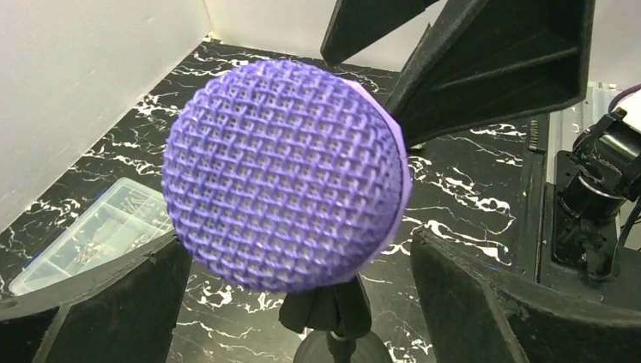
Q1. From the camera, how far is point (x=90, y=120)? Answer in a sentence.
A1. That's 65.1 cm.

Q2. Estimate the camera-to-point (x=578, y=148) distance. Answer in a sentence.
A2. I'd say 43.6 cm.

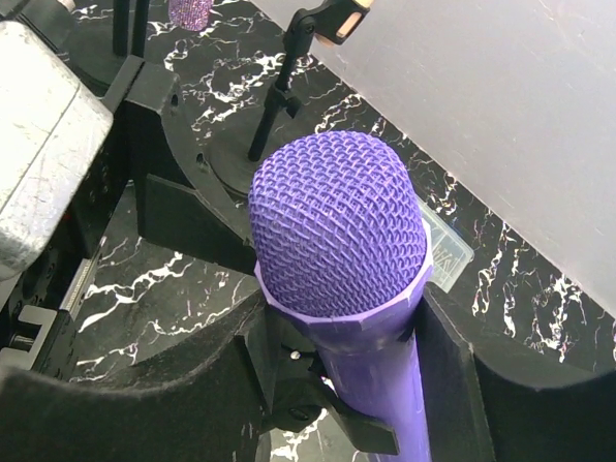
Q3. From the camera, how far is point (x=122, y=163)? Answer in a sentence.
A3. That's 17.5 cm.

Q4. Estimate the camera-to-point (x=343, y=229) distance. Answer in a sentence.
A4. I'd say 10.4 cm.

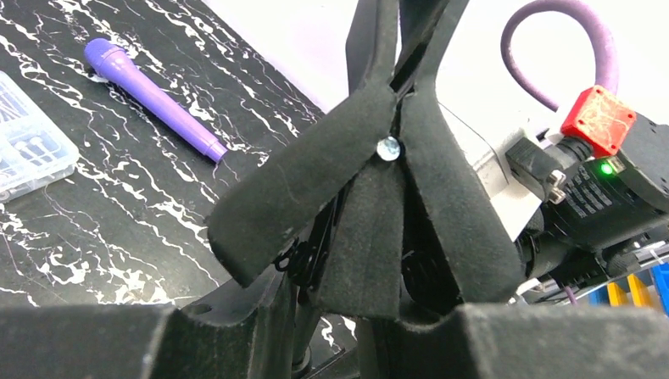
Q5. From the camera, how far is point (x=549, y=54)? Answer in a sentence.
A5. That's 59.0 cm.

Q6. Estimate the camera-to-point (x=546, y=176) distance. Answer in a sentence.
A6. I'd say 12.6 cm.

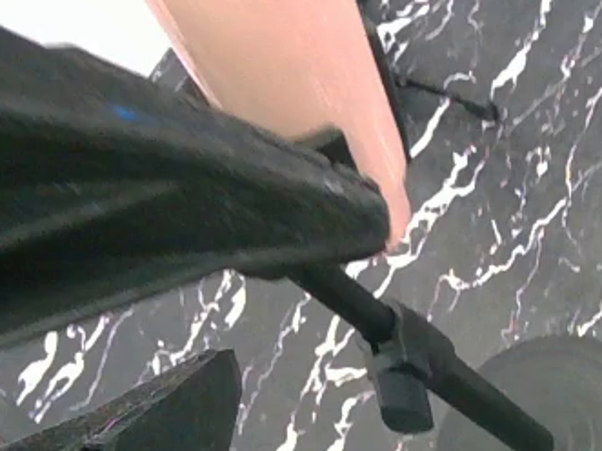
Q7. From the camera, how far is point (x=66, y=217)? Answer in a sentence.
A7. That's 12.5 cm.

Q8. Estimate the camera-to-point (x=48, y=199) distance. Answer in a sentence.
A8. I'd say 12.6 cm.

